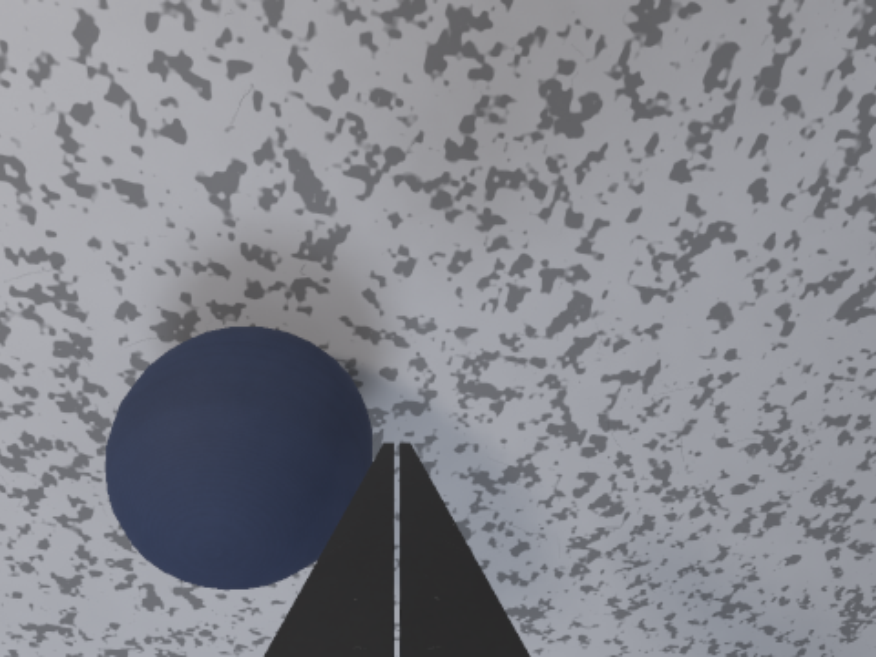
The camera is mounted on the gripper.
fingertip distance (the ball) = 3 cm
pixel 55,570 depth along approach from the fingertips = 6 cm
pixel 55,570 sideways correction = left: 13 cm
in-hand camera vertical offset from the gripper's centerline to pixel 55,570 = down: 10 cm
